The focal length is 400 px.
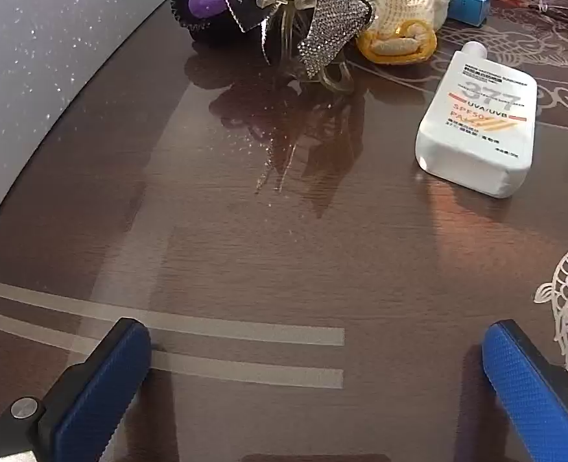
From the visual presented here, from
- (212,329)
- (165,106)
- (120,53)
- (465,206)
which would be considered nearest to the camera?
(212,329)

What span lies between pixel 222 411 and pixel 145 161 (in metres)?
0.11

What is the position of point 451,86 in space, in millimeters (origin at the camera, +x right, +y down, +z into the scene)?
(77, -67, 165)

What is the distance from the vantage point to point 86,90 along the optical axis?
0.706ft

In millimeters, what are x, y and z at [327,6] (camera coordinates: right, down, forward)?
(16, -86, 136)

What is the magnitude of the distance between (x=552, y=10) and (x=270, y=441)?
0.40 m

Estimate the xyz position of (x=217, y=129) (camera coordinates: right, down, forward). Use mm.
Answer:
(-31, -47, 180)

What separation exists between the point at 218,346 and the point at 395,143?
112 mm

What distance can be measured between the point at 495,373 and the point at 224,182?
0.393ft

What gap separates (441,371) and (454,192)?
0.07m

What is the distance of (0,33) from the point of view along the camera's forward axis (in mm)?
134

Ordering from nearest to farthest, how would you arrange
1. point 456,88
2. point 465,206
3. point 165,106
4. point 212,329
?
point 212,329, point 465,206, point 456,88, point 165,106

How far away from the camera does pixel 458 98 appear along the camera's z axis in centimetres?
16.0

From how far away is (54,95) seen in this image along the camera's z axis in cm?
18.8

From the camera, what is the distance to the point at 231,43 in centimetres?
23.3

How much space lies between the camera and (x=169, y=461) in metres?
0.10

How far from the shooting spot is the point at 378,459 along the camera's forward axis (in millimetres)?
94

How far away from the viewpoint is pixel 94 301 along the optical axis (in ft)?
0.42

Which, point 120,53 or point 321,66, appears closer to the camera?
point 321,66

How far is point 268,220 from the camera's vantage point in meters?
0.15

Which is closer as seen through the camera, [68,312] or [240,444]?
[240,444]

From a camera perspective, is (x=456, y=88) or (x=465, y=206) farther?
(x=456, y=88)

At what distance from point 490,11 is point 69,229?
0.34 metres
